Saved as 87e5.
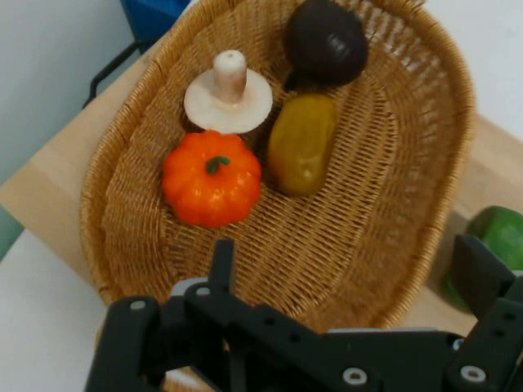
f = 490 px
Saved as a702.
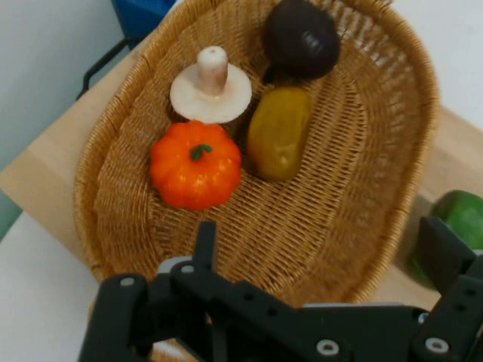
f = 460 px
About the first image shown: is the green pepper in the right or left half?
right
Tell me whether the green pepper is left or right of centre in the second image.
right
